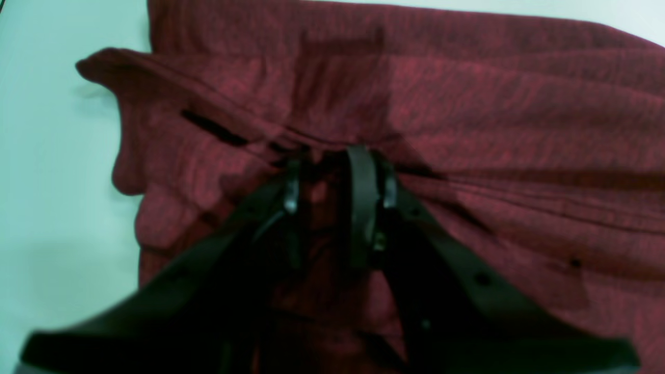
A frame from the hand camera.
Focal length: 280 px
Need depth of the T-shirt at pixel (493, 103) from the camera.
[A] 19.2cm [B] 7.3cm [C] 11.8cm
[C] 11.8cm
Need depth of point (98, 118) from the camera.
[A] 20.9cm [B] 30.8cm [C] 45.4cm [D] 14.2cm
[D] 14.2cm
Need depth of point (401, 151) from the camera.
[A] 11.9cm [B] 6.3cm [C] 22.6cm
[A] 11.9cm
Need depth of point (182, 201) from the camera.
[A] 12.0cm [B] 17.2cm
[A] 12.0cm
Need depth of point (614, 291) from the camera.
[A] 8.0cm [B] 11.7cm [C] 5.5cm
[B] 11.7cm
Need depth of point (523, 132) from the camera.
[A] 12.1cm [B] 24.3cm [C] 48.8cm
[A] 12.1cm
